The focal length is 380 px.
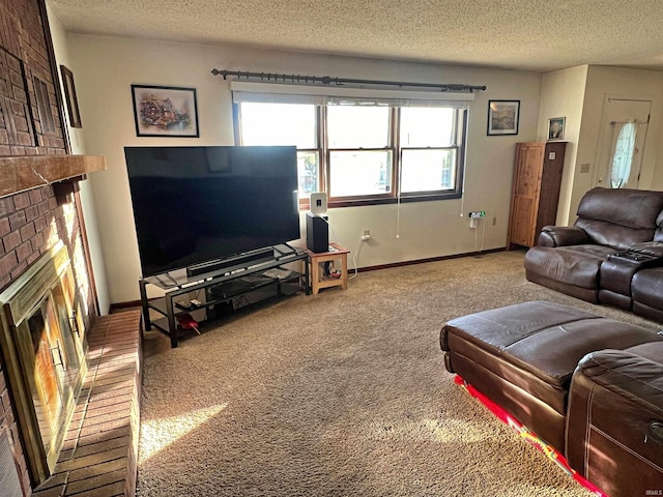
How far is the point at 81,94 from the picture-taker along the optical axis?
3055mm

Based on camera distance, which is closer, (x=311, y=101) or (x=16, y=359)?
(x=16, y=359)

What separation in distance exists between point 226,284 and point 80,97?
188 cm

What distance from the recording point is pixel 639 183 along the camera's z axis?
5035mm

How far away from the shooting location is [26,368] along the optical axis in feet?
4.26

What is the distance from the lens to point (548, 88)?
4762 millimetres

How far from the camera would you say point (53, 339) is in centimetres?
162

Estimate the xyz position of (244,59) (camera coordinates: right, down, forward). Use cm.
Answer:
(-78, -170, 345)

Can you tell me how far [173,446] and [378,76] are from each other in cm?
368

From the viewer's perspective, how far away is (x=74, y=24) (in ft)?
9.02

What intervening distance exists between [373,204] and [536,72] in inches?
106

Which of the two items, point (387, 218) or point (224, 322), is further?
point (387, 218)

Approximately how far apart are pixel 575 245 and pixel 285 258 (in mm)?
2893

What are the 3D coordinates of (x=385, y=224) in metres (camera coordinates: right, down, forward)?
(0.62, -0.28, 4.42)

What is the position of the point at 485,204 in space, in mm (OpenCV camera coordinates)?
(1968, -563, 4922)

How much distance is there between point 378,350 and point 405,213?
2.20 metres

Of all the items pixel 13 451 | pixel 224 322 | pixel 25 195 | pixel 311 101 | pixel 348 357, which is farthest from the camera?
pixel 311 101

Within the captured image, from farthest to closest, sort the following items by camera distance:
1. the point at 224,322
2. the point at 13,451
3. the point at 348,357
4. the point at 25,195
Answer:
the point at 224,322, the point at 348,357, the point at 25,195, the point at 13,451

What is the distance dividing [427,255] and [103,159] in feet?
11.9

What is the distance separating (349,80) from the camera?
3.84 m

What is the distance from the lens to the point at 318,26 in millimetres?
2855

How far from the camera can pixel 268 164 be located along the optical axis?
129 inches

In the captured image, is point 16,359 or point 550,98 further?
point 550,98
